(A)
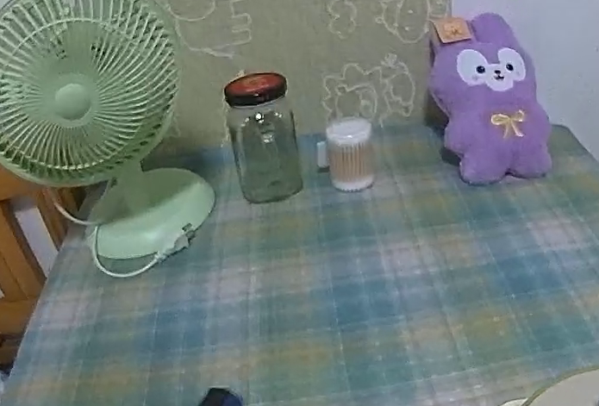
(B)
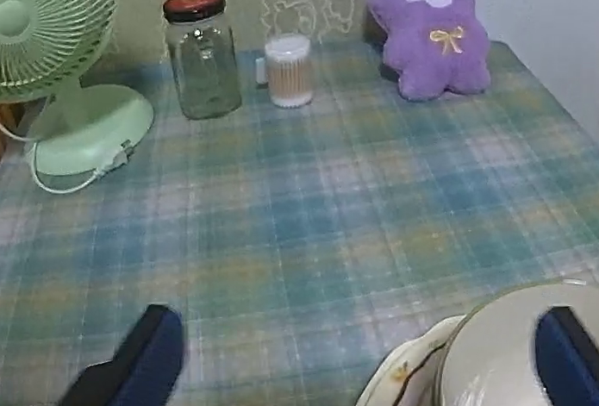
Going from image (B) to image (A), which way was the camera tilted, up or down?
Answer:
up
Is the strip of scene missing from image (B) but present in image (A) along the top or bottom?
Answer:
top
